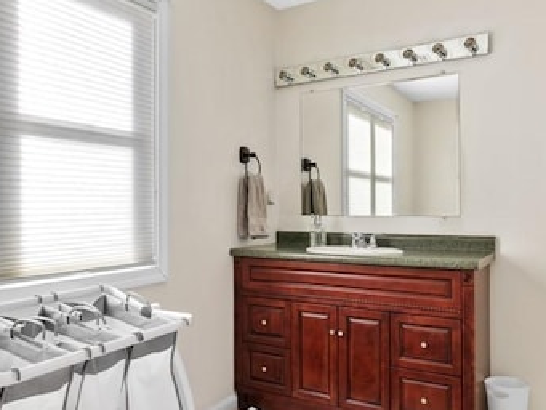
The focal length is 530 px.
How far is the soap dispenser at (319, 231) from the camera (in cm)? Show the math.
Edge pixels: (318, 215), (318, 246)
Actual span ≈ 20.0 cm
Span in the image = 246 − 215 = 31 px
Distance from the camera = focal length × actual span ÷ span in the image = 530 × 20.0 ÷ 31 = 341.9 cm
